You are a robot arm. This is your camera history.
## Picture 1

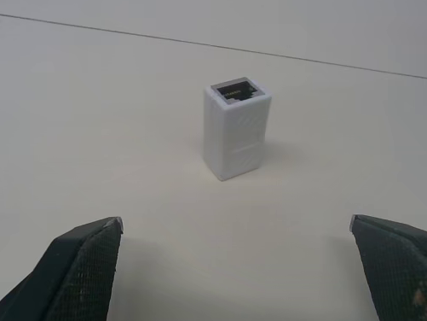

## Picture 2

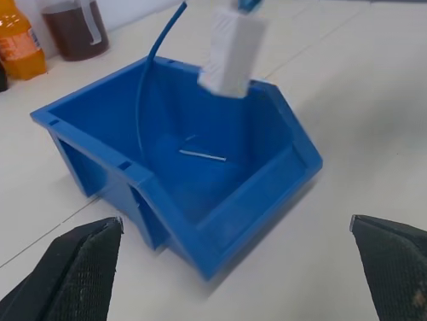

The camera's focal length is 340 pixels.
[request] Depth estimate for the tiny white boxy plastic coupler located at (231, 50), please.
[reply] It's about 6.7in away.
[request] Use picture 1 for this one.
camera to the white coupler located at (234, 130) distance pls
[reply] Roughly 4.6in from the viewpoint.
